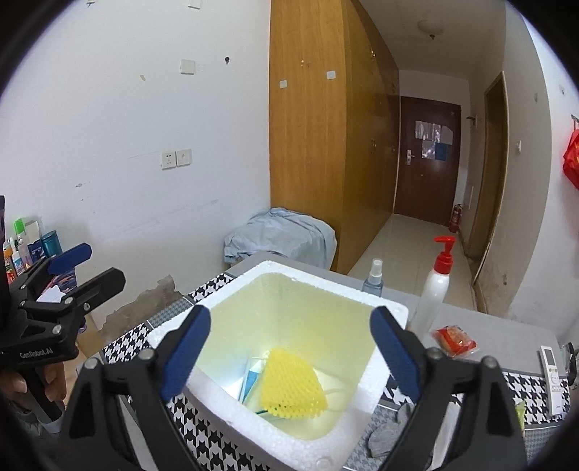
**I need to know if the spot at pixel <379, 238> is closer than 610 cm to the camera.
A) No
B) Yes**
B

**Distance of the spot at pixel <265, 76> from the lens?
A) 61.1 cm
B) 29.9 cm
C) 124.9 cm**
C

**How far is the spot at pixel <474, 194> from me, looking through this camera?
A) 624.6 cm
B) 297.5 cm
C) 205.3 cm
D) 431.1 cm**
C

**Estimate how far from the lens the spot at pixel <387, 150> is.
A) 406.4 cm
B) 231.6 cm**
B

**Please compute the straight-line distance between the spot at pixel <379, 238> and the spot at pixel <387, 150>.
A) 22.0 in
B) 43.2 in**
B

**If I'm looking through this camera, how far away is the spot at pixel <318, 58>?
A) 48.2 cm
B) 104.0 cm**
B

